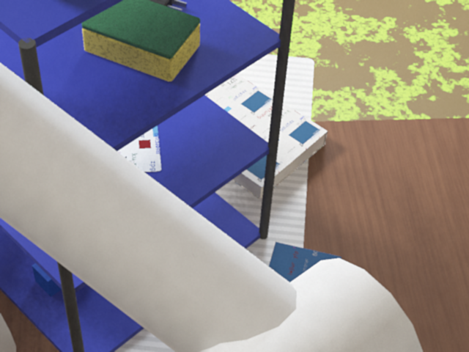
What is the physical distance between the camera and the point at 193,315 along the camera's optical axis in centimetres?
53.2

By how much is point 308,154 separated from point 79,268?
87.2 centimetres

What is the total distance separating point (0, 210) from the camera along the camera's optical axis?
0.550 metres

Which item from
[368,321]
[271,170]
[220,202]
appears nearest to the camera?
[368,321]

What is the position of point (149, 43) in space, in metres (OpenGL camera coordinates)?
(-0.088, 0.137, -0.945)

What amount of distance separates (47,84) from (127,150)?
0.666 ft

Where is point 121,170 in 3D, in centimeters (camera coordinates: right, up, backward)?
(-6.8, 0.3, -55.0)

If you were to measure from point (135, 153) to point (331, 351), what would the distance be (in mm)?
649

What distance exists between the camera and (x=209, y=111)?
1.188 meters

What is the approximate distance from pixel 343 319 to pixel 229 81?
0.954m

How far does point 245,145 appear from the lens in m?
1.152

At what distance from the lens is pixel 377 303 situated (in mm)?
543

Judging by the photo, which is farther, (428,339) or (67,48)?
(428,339)

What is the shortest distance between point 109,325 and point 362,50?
187.2 centimetres

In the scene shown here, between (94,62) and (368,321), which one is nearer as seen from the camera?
(368,321)

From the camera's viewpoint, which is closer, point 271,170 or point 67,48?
point 67,48

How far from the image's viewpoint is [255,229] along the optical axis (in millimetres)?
1289

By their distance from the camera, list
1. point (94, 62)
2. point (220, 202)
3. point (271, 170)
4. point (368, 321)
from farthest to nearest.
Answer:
1. point (220, 202)
2. point (271, 170)
3. point (94, 62)
4. point (368, 321)

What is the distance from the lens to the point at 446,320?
3.987ft

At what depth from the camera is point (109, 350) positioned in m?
1.153

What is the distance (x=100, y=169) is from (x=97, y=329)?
66.7cm

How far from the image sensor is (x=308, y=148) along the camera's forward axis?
1.379 m

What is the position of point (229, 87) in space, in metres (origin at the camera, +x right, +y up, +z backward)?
(-0.008, 0.140, -1.447)
